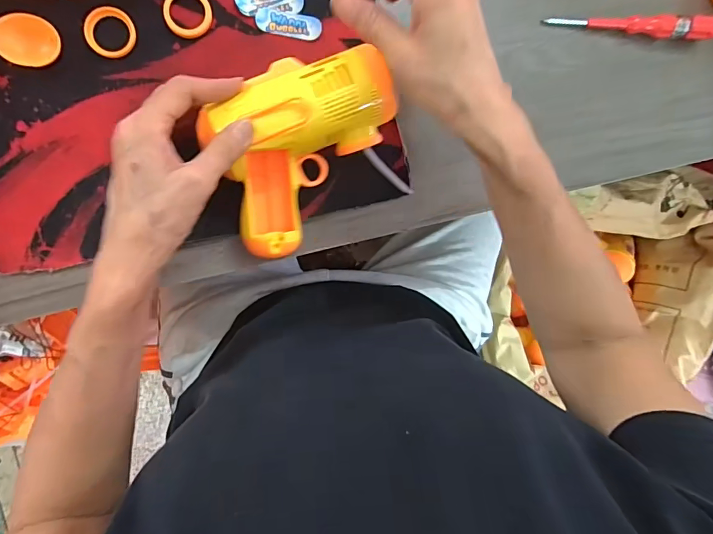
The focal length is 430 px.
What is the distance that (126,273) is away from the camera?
9.55 inches

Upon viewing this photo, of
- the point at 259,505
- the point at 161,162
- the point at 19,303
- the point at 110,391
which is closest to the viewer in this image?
the point at 259,505

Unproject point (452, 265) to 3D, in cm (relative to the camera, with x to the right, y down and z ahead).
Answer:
(11.4, -0.3, 52.2)

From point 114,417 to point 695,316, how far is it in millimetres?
741

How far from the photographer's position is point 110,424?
279 millimetres

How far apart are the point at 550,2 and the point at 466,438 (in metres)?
0.364

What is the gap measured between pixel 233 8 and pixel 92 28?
10.5cm

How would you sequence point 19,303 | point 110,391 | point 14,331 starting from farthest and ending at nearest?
point 14,331 > point 19,303 > point 110,391

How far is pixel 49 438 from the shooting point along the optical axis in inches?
10.53

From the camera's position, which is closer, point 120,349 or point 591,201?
point 120,349

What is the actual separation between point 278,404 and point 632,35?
43.3 centimetres

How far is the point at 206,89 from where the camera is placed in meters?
0.269

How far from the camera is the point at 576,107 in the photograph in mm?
399

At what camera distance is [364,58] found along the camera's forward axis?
0.979 ft

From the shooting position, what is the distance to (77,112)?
31.0cm

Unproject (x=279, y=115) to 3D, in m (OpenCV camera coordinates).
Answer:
(-0.052, -0.102, 0.283)

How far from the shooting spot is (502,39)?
371mm

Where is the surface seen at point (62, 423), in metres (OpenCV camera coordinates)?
(-0.185, 0.098, 0.266)

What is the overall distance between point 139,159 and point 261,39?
0.156 m

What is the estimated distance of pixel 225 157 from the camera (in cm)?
26.1

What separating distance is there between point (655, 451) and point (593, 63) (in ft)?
1.046

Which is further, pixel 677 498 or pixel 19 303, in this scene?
pixel 19 303
